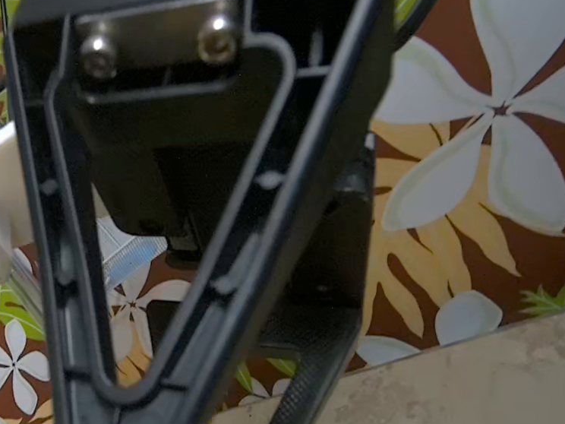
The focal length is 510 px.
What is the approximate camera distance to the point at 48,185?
0.08m

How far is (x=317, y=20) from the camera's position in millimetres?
89

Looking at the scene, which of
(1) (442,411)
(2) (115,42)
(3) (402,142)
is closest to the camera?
(2) (115,42)

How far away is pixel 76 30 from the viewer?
89 mm

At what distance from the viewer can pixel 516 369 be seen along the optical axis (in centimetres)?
56.4

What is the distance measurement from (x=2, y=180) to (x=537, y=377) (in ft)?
1.74

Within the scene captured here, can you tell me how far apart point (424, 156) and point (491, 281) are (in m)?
0.16

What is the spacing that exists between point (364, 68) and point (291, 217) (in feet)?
0.08

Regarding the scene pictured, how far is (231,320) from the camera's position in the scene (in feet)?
0.23

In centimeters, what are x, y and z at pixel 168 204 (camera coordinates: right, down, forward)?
(-3.0, -0.2, 13.4)

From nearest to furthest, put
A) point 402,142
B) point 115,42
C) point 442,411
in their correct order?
point 115,42, point 442,411, point 402,142

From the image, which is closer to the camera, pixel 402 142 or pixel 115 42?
pixel 115 42

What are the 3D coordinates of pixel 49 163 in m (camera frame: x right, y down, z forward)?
(-0.041, -0.009, 0.086)

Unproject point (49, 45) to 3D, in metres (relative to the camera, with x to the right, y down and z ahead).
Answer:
(-0.042, -0.029, 0.090)

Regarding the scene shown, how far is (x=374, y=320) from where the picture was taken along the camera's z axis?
2.372 ft

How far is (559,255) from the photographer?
2.142ft

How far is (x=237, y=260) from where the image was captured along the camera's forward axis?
0.07 m

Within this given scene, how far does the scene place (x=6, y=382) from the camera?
2.231 feet

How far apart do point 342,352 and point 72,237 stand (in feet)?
0.32

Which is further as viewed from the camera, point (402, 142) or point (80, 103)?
point (402, 142)

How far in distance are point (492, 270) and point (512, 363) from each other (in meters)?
0.12

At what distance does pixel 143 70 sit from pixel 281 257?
0.04 m

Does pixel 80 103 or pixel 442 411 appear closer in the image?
pixel 80 103
